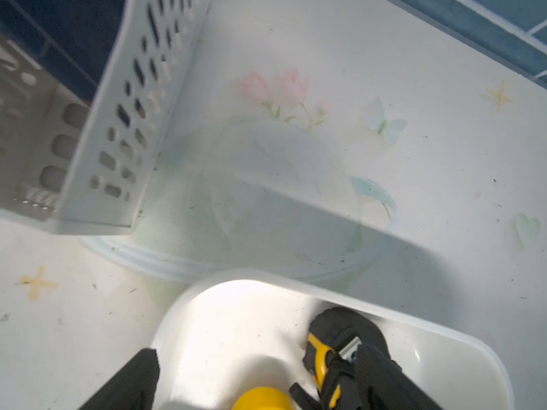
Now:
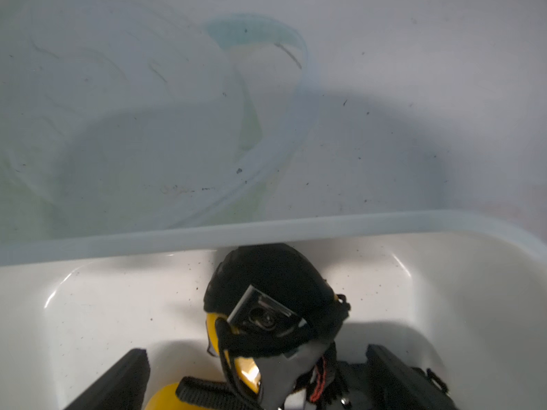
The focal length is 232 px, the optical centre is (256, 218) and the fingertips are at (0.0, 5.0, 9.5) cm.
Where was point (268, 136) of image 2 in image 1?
[364, 248]
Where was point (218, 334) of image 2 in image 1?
[326, 361]
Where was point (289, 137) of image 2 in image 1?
[374, 253]
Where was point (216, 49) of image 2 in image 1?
[352, 192]
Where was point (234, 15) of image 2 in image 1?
[367, 179]
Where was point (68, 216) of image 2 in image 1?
[234, 247]
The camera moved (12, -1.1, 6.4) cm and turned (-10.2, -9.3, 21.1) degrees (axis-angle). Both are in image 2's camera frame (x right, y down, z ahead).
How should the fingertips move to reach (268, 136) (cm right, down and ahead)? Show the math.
In image 1: (364, 248)
Lens distortion: small
With the camera's turn undone = (364, 248) rotated by (10.2, 9.3, -21.1) degrees = (411, 156)
Disparity in x = 411 - 268 = 143 px
Pixels from centre = 411 - 256 = 155 px
Depth = (focal length * move right - pixels from centre * move ahead) / disparity = (232 * 12 - 155 * 6.4) / 143 = (2784 - 992) / 143 = 1792 / 143 = 12.5 cm
Right of the camera: about 0.6 cm
Down from the camera: about -4.1 cm
Offset = (right, down, depth) - fingertips = (0.6, -4.1, 12.5) - (0.0, 5.0, 9.5) = (0.6, -9.1, 3.0) cm
Is that point where the fingertips would close? no
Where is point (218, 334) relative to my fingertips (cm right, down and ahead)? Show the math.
In image 1: (326, 361)
Lens distortion: small
With the camera's turn undone = (326, 361) rotated by (10.2, 9.3, -21.1) degrees = (402, 278)
Disparity in x = 402 - 218 = 184 px
Pixels from centre = 402 - 256 = 146 px
Depth = (focal length * move right - pixels from centre * move ahead) / disparity = (232 * 12 - 146 * 6.4) / 184 = (2784 - 934.4) / 184 = 1849.6 / 184 = 10.1 cm
Right of the camera: about -1.6 cm
Down from the camera: about 4.7 cm
Offset = (right, down, depth) - fingertips = (-1.6, 4.7, 10.1) - (0.0, 5.0, 9.5) = (-1.6, -0.3, 0.6) cm
Is that point where the fingertips would close? maybe
